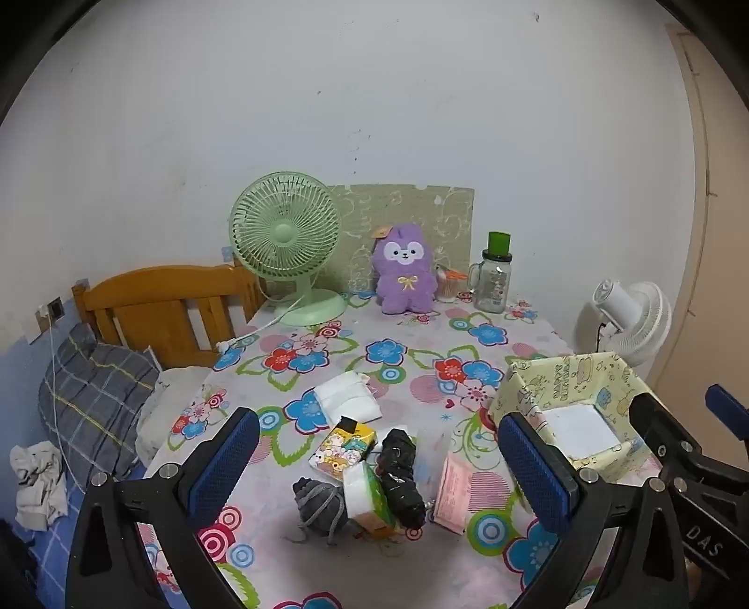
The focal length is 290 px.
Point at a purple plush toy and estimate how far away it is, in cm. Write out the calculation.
Location: (401, 258)
Opposite edges: (379, 273), (432, 265)
Apparent size = √((432 − 379)² + (273 − 265)²) = 54 px
Real size ≈ 12.7 cm
Distance from the camera = focal length × real size ÷ apparent size = 290 × 12.7 ÷ 54 = 68.2 cm
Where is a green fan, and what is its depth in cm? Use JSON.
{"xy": [284, 223], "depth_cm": 46.8}
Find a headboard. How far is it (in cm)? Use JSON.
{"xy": [146, 299], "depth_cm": 72.2}
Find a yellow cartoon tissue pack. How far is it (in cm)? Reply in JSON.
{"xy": [349, 441], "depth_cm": 30.3}
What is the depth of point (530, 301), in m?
0.790
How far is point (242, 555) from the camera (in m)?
0.194
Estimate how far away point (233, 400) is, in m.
0.399
